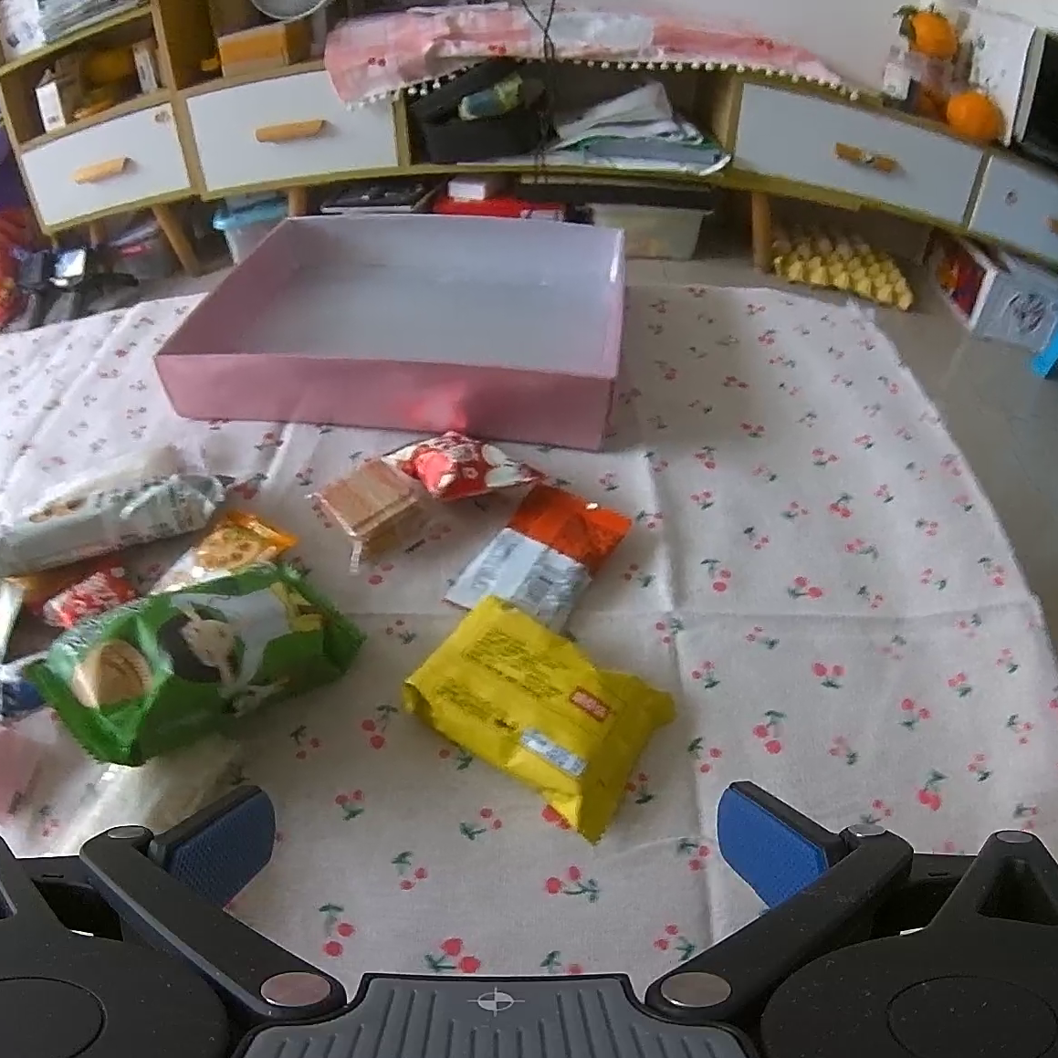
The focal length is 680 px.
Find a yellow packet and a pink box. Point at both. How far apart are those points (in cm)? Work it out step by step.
Yellow packet: pixel (508, 690), depth ~ 24.1 cm
Pink box: pixel (427, 323), depth ~ 41.5 cm
Offset across the image ~ 22.7 cm
Depth offset = 41.5 - 24.1 = 17.4 cm
Total distance = sqrt(offset across the image**2 + depth offset**2) = sqrt(22.7**2 + 17.4**2) = 28.6 cm
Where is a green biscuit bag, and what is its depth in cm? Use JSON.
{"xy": [153, 674], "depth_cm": 20.7}
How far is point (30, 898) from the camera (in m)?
0.063
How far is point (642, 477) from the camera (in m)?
0.330
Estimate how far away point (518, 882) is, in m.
0.222
